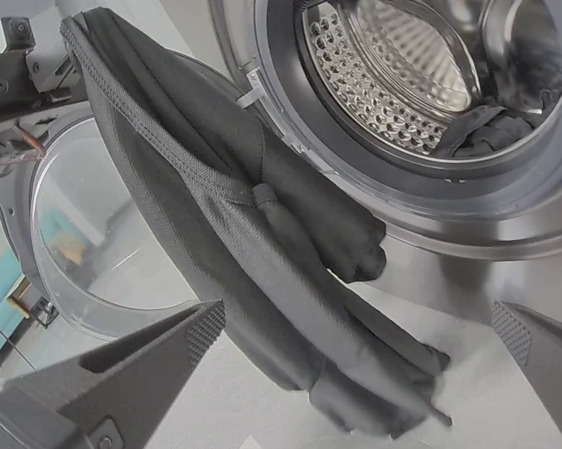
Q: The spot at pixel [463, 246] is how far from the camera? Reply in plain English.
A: The spot at pixel [463, 246] has a depth from the camera of 30.3 cm.
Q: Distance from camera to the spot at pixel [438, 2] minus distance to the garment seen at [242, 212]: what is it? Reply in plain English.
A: With the garment seen at [242, 212] set to zero depth, the spot at pixel [438, 2] sits at 14.6 cm.
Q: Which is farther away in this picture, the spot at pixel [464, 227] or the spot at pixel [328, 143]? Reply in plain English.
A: Of the pair the spot at pixel [464, 227] and the spot at pixel [328, 143], the one farther out is the spot at pixel [328, 143].
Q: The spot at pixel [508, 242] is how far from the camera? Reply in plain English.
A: The distance between the camera and the spot at pixel [508, 242] comes out to 24.9 cm.
